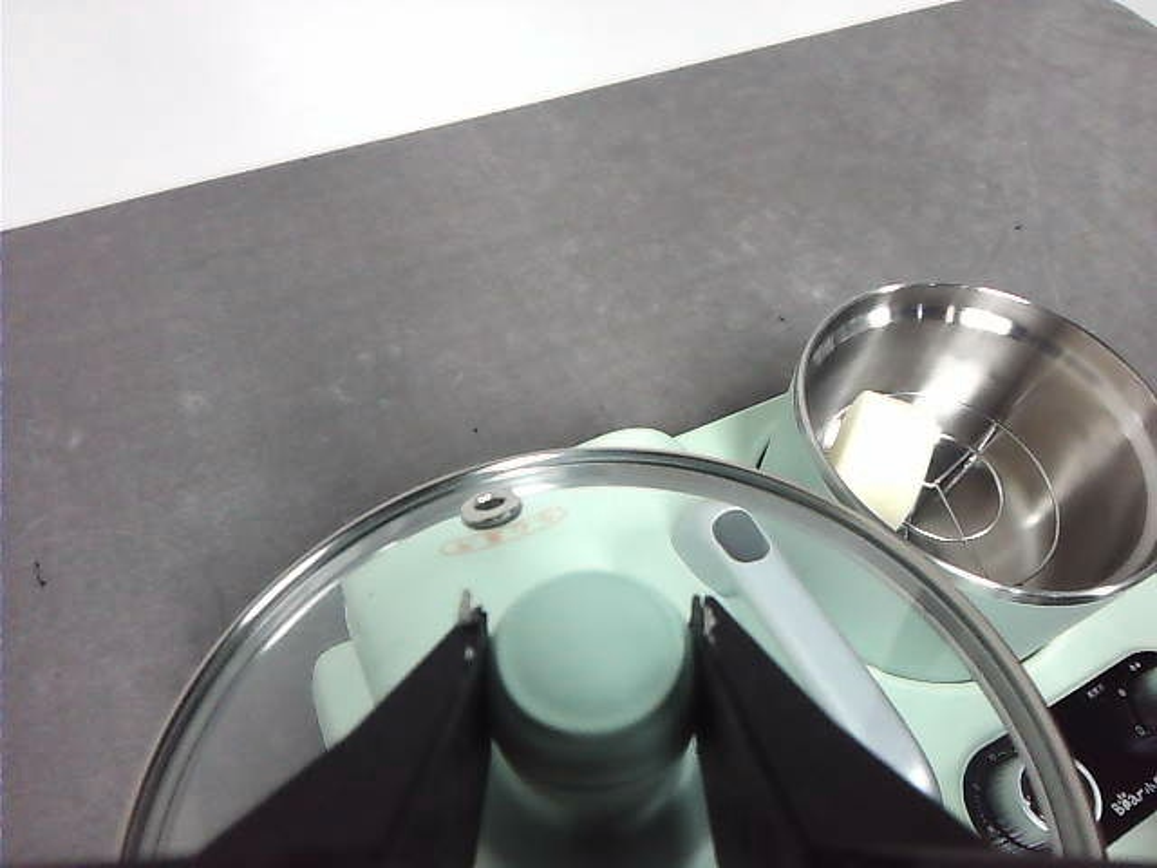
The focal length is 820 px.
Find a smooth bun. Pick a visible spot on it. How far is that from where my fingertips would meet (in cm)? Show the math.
Where the fingertips would meet: pixel (598, 632), depth ≈ 12.3 cm
Smooth bun: pixel (881, 456), depth ≈ 34.6 cm
Forward = object depth - fingertip depth = 34.6 - 12.3 = 22.3 cm
Right of the fingertips ≈ 12.1 cm
Down from the fingertips ≈ -2.0 cm
Distance = sqrt(forward^2 + right^2 + down^2) = sqrt(22.3^2 + 12.1^2 + (-2.0)^2) = 25.4 cm
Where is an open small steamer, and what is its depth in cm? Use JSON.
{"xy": [1085, 543], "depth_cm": 36.5}
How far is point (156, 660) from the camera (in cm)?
39.3
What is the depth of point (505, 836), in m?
0.12
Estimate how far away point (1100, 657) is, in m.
0.37
